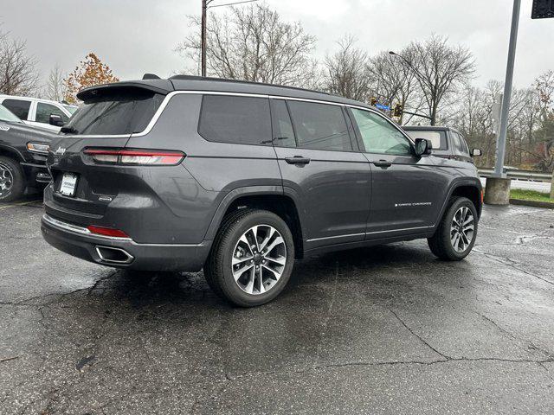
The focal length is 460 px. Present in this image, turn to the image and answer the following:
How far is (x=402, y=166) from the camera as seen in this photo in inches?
192

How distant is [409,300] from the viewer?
4.11 meters

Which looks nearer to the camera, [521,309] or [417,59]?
[521,309]

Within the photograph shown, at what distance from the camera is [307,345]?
3.11m

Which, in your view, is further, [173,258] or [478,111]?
[478,111]

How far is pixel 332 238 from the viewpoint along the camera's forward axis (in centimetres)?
429

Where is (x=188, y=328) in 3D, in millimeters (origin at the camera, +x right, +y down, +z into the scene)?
(-637, 874, 3299)

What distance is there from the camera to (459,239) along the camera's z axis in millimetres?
5711

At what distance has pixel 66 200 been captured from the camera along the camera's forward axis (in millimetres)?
3566

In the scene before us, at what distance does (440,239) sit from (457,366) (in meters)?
2.87

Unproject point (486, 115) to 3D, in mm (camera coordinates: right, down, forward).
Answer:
(26659, -11757, 58562)

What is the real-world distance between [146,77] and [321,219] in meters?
1.92

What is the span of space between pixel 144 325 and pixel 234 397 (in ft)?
3.80

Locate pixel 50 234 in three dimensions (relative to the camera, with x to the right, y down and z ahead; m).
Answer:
(-1.82, 0.22, 3.69)

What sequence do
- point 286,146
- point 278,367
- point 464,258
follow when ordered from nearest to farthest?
point 278,367 → point 286,146 → point 464,258

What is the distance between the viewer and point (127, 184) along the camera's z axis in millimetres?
3160

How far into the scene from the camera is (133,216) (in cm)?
315

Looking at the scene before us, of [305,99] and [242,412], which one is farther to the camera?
[305,99]

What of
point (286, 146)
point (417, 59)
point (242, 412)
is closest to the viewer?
point (242, 412)

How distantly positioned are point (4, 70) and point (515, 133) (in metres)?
53.2

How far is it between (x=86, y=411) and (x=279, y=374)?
1041 mm

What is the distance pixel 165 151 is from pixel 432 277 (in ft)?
10.6

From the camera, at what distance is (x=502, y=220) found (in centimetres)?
1029
